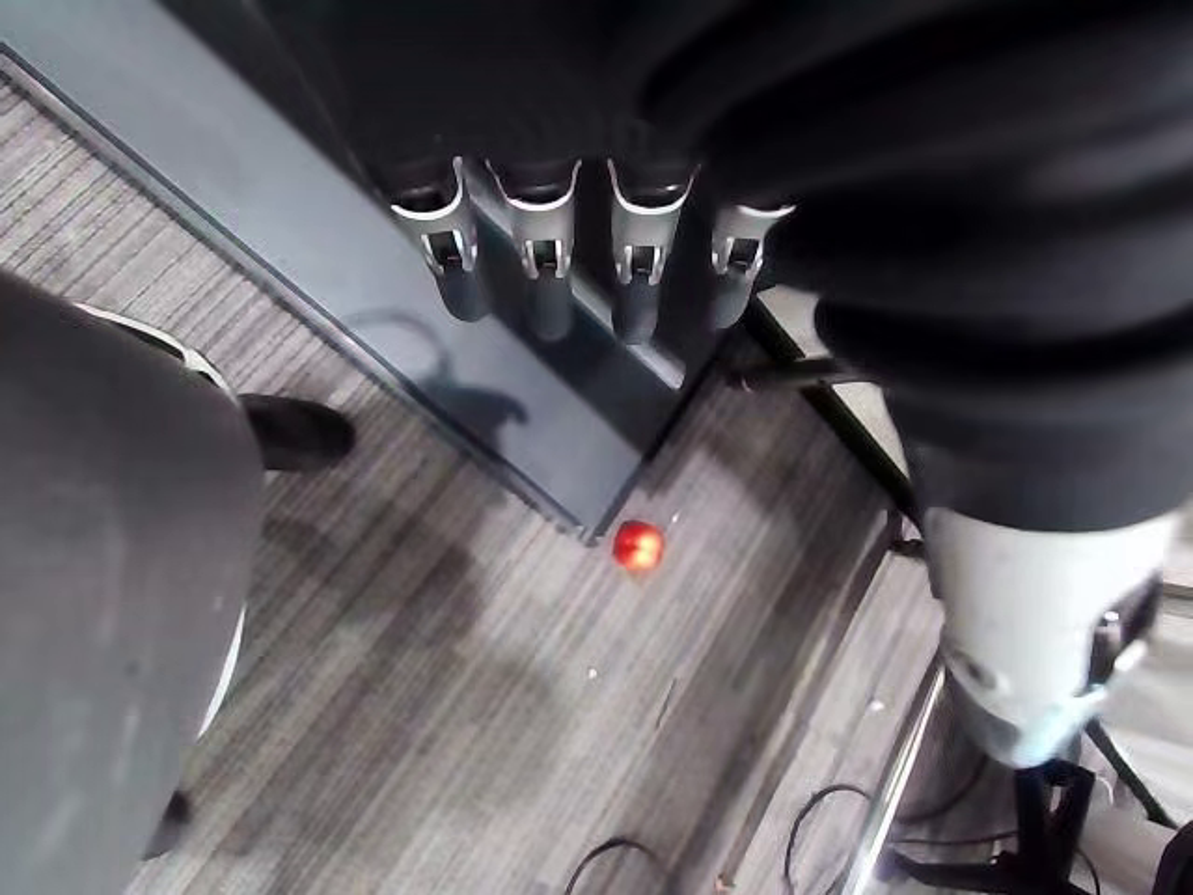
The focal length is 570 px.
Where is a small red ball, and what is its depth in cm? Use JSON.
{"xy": [638, 547], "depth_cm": 65.7}
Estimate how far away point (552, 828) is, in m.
0.655
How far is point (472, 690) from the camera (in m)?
0.615
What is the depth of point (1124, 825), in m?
1.081
